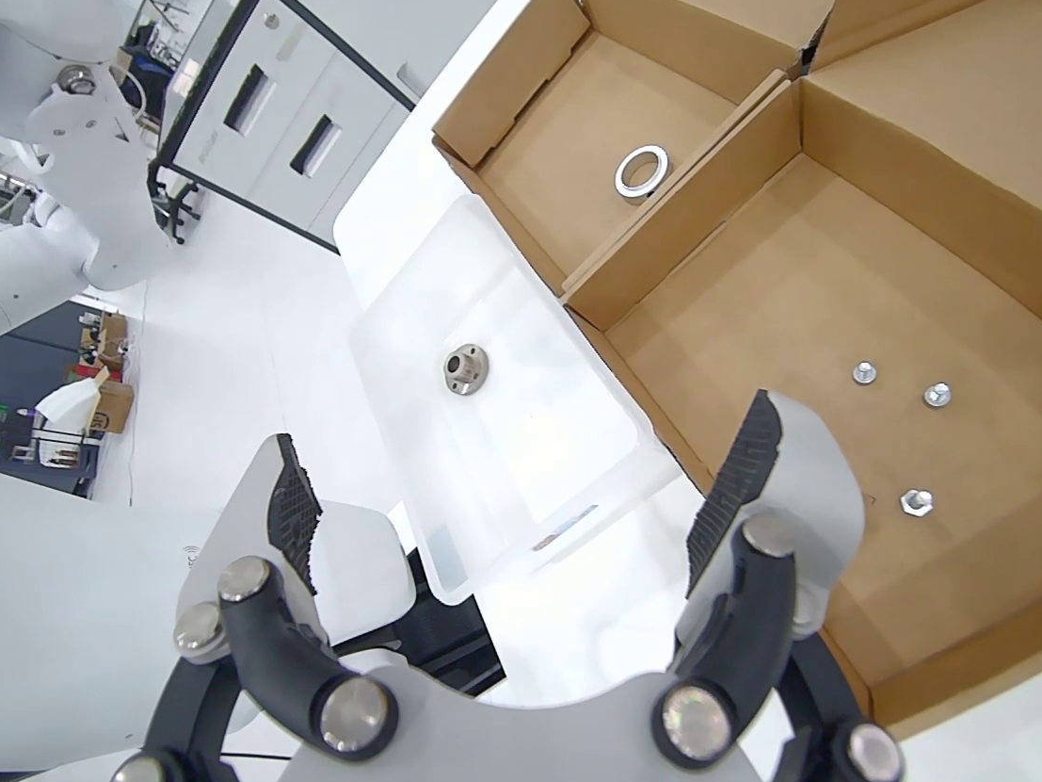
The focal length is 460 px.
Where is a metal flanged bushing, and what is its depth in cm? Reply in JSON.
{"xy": [467, 365], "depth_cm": 46.0}
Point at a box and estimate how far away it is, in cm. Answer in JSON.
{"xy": [116, 399], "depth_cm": 360.5}
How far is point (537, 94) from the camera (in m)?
0.518
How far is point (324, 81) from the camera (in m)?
0.805
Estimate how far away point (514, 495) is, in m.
0.421
